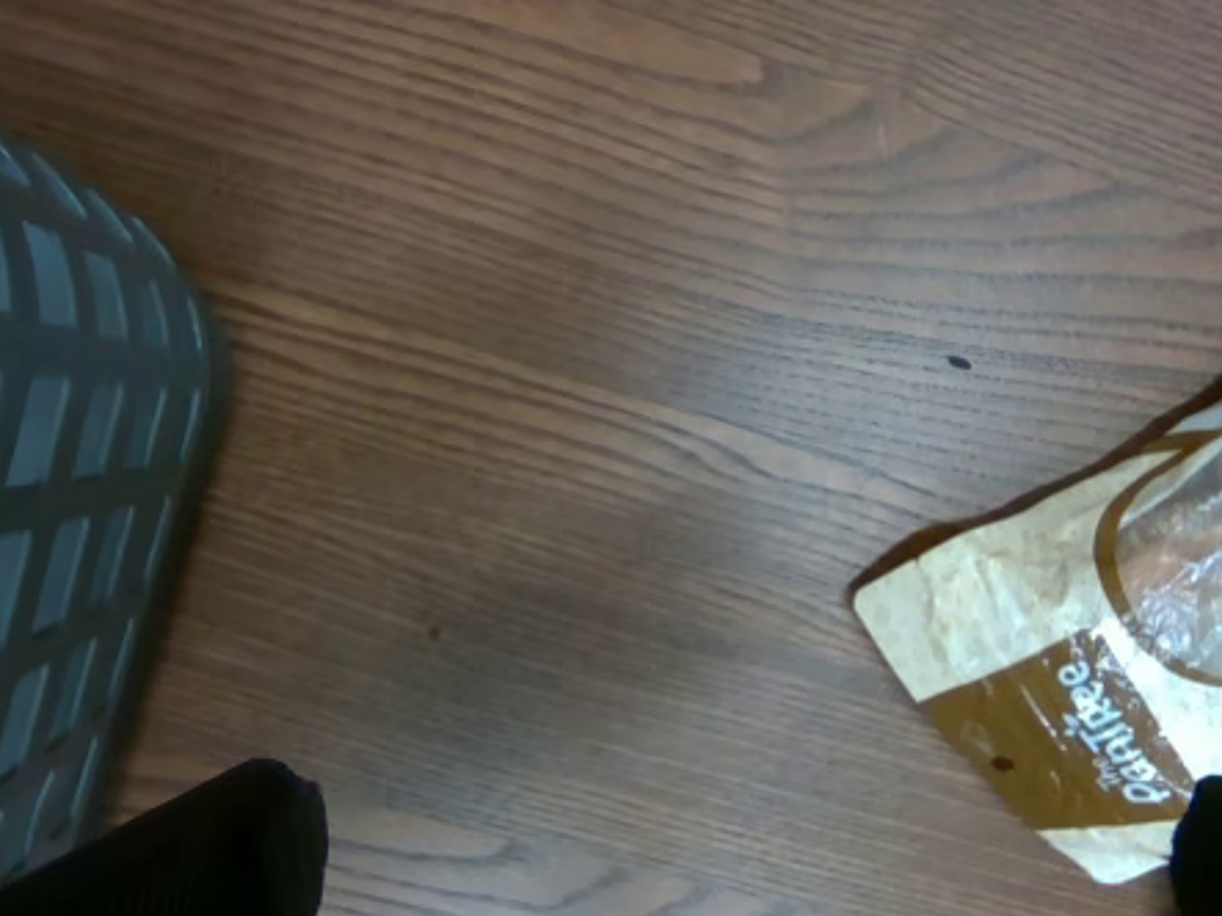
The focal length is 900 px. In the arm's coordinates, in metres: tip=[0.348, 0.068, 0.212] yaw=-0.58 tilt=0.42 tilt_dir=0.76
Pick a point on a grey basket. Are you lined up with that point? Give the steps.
Grey basket: pixel (37, 343)
Spot straight below the gripper: (677, 562)
Offset right in the picture ~ -0.134 m
Offset up in the picture ~ 0.060 m
Picture right, in the arm's axes = (cos(yaw), sin(yaw)) = (cos(-0.58), sin(-0.58)) = (0.836, -0.548)
Picture up, in the arm's axes = (-sin(yaw), cos(yaw)) = (0.548, 0.836)
Move = offset right * picture right + offset up * picture up = -0.134 * (0.836, -0.548) + 0.060 * (0.548, 0.836) = (-0.079, 0.124) m
New position = tip + move = (0.348, 0.068) + (-0.079, 0.124) = (0.269, 0.192) m
Distance to move = sqrt((-0.079)**2 + 0.124**2) = 0.147 m
Lined up (within 0.02 m)? 0.147 >= 0.02, so no
